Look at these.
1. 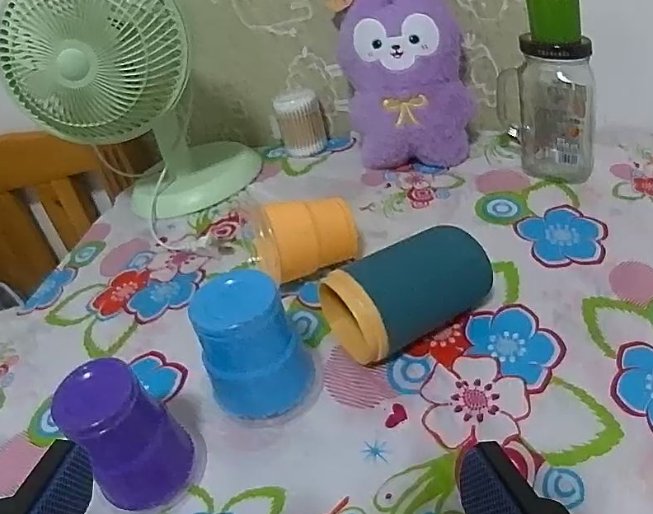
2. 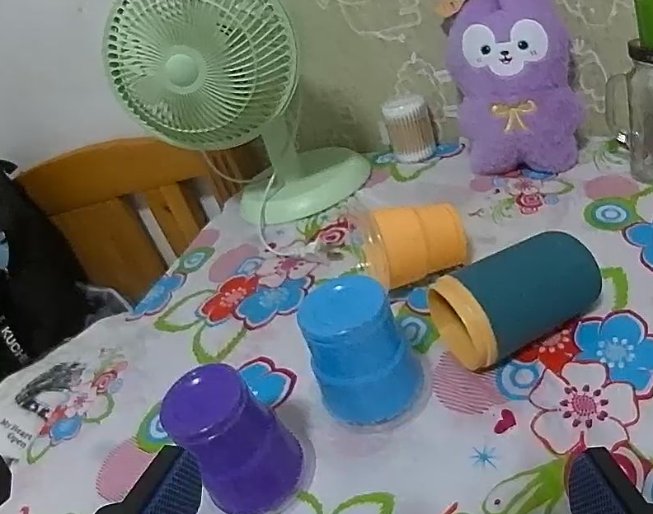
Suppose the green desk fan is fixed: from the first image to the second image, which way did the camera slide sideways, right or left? left
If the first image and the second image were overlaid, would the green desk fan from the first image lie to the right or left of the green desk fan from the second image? left
